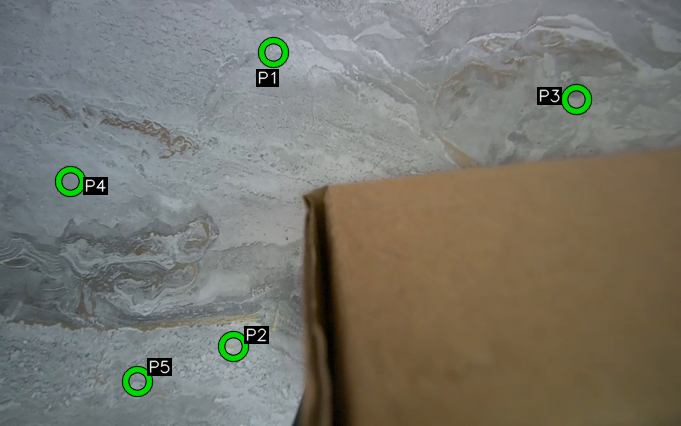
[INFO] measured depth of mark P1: 17.5 cm
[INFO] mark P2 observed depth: 15.7 cm
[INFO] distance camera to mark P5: 15.4 cm
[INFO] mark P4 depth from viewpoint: 16.5 cm
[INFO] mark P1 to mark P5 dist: 22.9 cm
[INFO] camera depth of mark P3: 17.6 cm
